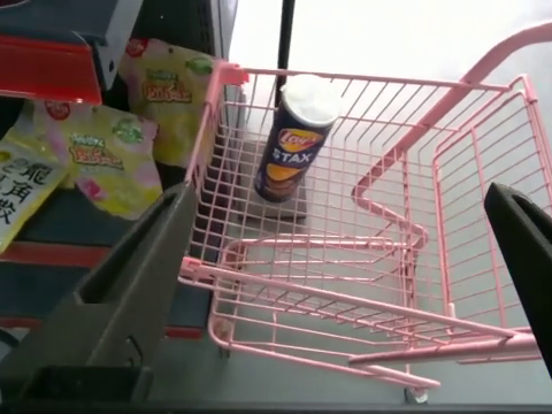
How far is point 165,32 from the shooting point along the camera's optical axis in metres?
0.58

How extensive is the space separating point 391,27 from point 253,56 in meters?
0.71

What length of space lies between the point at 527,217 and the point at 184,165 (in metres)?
0.63

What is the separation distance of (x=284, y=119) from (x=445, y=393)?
996mm

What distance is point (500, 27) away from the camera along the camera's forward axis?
1823 millimetres

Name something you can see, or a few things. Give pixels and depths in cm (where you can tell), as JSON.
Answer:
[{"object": "blue can", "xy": [293, 137], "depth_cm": 44.0}, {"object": "cart", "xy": [449, 150]}]

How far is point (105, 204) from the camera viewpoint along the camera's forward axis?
0.63 meters

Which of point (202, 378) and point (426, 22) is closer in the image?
point (202, 378)

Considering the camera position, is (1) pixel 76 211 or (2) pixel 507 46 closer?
(2) pixel 507 46

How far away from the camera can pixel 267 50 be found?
1588 mm

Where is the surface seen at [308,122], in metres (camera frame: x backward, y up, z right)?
(-0.409, 0.091, 0.036)

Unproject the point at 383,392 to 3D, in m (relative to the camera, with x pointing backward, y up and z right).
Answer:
(-1.025, -0.514, 0.298)

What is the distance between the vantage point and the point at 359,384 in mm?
1031

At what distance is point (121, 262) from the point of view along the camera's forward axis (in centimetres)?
9.1

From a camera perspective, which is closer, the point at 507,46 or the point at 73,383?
the point at 73,383

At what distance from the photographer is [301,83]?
1.392 feet

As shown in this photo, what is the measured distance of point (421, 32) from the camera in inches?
69.24
